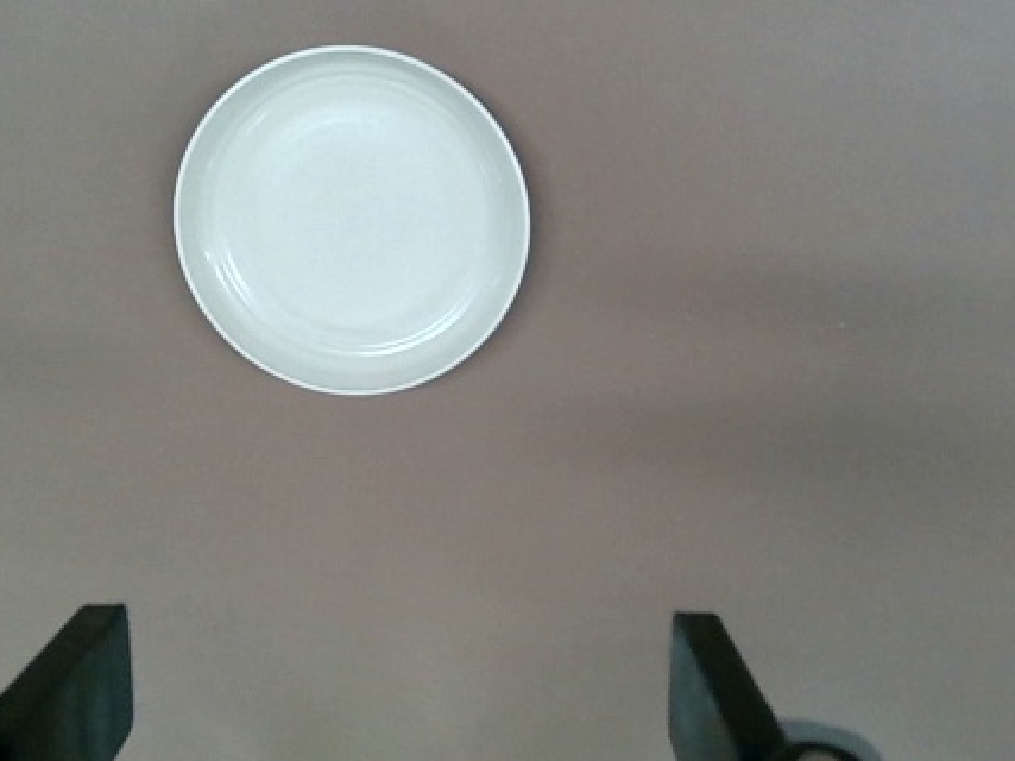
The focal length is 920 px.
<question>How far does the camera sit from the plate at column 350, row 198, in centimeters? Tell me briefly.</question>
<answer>Looks like 53 centimeters.</answer>
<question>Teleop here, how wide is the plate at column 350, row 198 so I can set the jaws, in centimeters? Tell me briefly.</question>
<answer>It's about 20 centimeters across.</answer>
